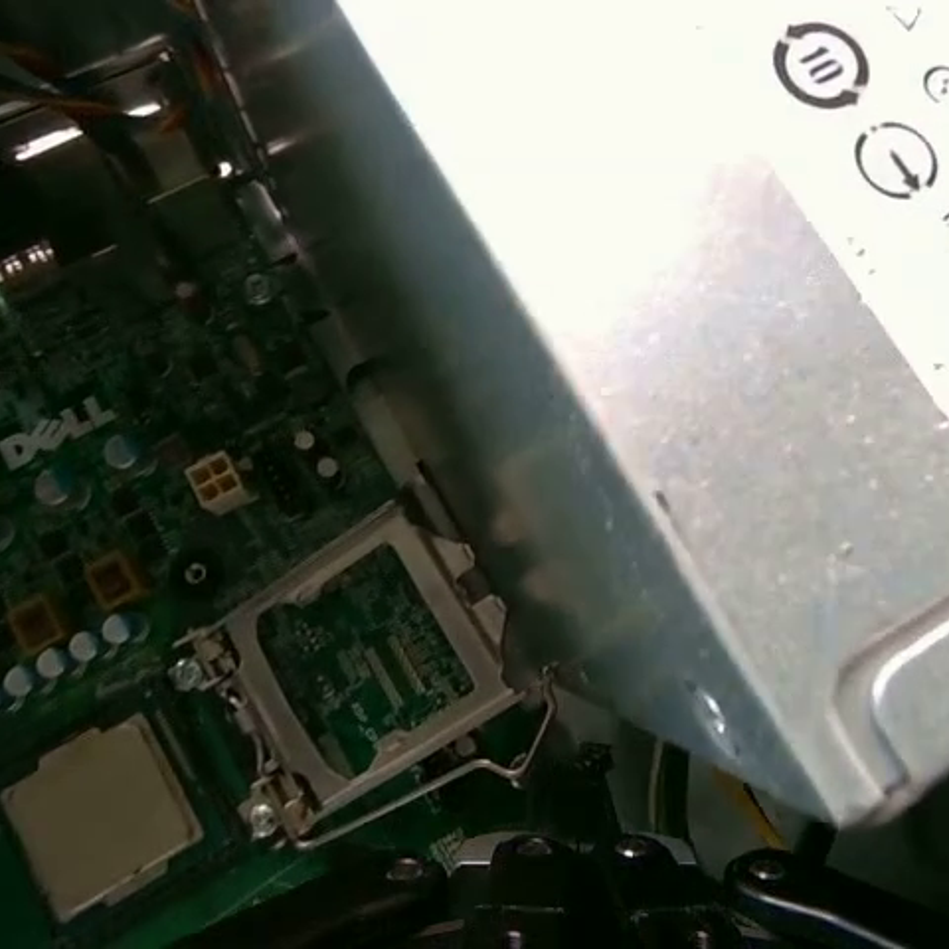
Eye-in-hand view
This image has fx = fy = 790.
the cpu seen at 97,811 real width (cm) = 3.3
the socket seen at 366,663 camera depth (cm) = 17.9
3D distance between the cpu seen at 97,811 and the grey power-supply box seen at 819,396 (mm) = 174
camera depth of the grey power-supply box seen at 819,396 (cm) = 4.8
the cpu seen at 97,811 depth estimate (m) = 0.163
